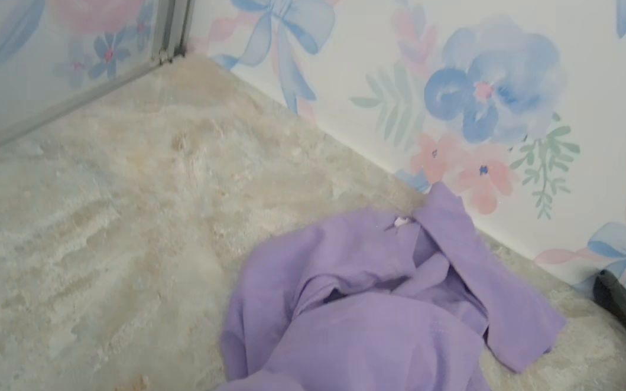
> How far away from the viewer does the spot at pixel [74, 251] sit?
28.8 centimeters.
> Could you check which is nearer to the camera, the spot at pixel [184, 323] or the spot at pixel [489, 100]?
The spot at pixel [184, 323].
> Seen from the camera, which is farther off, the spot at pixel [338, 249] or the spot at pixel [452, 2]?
The spot at pixel [452, 2].
